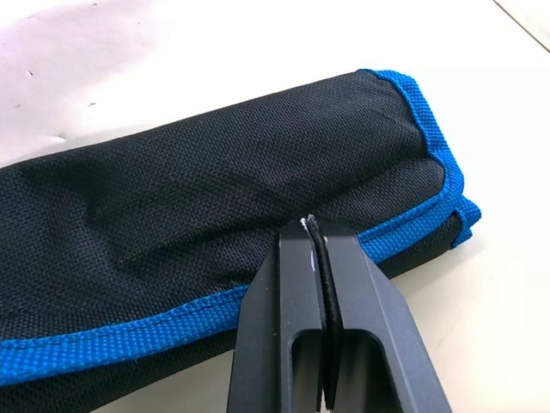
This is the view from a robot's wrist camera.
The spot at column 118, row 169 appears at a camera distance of 10.2 cm.
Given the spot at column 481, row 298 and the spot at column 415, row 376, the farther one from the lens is the spot at column 481, row 298.
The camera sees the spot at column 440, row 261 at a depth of 12.2 cm.
